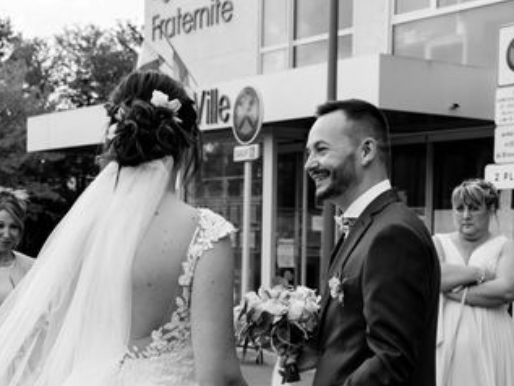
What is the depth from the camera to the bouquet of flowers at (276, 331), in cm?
365.4
